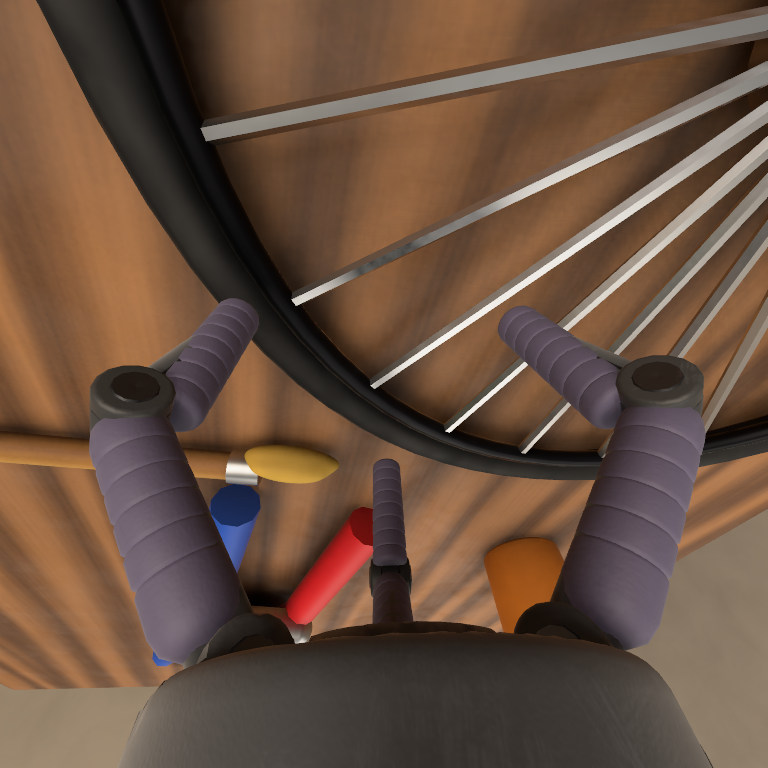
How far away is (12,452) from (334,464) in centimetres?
16.2

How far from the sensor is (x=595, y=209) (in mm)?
124

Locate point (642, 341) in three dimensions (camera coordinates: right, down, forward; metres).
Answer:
(0.130, -0.021, 0.163)

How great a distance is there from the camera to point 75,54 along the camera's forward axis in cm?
7.5

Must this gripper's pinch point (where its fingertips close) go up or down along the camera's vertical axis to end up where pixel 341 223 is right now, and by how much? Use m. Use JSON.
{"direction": "up", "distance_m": 0.057}

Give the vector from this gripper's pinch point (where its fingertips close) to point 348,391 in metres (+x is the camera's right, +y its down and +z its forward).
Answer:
(-0.018, 0.006, 0.023)

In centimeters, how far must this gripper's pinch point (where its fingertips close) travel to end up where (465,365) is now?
5.5

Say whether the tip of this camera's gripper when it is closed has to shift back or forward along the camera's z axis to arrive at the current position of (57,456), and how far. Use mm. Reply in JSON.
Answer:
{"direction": "forward", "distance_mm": 38}

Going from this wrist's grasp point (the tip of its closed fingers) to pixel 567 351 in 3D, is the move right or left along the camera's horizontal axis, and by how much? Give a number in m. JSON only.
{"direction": "right", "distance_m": 0.046}

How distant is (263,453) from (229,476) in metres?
0.02

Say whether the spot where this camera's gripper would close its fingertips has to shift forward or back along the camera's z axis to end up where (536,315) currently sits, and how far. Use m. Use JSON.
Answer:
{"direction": "back", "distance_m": 0.030}

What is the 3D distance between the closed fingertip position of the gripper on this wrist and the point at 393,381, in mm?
40

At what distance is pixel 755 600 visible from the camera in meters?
1.25

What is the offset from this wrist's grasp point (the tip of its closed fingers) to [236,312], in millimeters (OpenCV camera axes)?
(-46, -19, -31)

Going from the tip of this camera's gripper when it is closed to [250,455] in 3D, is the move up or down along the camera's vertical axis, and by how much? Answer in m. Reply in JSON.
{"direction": "down", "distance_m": 0.043}

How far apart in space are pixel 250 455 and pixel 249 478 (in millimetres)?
13

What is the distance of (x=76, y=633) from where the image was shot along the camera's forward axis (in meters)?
0.37

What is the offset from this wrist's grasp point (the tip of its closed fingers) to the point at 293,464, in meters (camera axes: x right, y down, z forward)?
(-0.051, 0.048, 0.052)

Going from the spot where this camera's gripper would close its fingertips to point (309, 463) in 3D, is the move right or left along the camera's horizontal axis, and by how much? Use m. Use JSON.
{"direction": "left", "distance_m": 0.043}

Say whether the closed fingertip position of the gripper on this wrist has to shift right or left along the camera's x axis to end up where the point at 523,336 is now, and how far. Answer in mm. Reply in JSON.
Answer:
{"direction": "right", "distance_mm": 41}
